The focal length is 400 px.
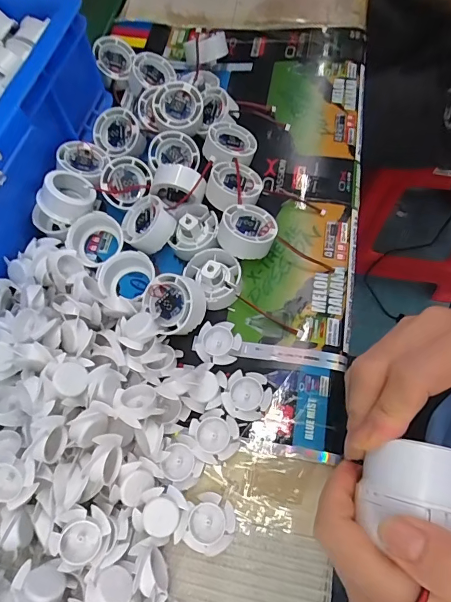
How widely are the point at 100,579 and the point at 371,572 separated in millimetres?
211

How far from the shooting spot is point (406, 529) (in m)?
0.157

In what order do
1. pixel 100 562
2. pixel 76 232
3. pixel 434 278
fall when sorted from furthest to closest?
1. pixel 434 278
2. pixel 76 232
3. pixel 100 562

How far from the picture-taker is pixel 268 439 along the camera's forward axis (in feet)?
1.076

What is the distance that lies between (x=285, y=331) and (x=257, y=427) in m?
0.088

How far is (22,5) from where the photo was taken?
1.363 feet

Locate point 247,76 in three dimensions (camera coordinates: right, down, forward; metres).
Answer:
(0.029, -0.294, 0.528)

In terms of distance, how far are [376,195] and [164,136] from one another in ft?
1.744

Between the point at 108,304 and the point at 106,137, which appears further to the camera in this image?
the point at 106,137

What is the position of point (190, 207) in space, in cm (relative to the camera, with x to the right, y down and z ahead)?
(-3.6, -9.5, 41.1)

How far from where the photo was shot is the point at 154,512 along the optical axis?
298 mm

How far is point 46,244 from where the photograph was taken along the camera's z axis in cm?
39.7

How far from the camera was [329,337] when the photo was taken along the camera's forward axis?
1.181 ft

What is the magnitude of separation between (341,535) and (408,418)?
5.8 cm

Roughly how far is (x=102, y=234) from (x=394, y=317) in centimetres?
91.6

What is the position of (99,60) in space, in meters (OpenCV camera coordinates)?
(-0.152, -0.290, 0.487)

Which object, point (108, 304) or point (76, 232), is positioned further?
point (76, 232)

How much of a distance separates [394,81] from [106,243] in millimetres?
568

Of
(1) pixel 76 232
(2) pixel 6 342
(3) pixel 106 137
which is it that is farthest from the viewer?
(3) pixel 106 137

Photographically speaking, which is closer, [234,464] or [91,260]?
[234,464]

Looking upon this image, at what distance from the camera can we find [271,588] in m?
0.291

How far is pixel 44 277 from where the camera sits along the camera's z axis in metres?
0.364

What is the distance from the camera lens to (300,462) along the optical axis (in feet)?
1.052
